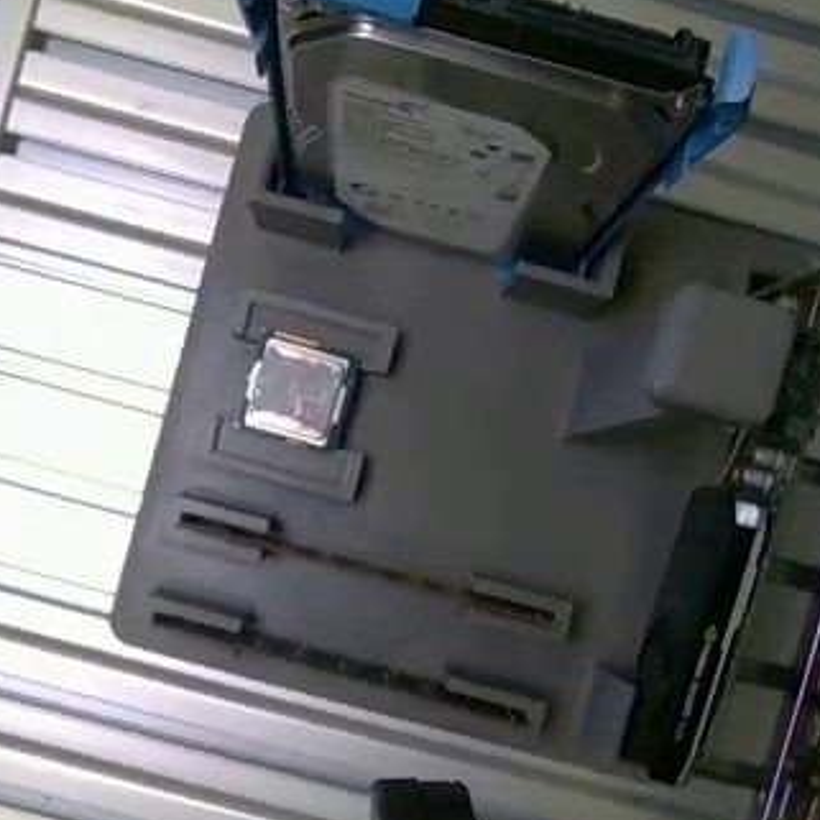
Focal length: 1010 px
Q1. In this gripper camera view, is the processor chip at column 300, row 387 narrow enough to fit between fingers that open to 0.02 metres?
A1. no

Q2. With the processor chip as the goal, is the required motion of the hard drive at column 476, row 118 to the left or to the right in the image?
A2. left

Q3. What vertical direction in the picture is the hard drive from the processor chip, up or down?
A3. up

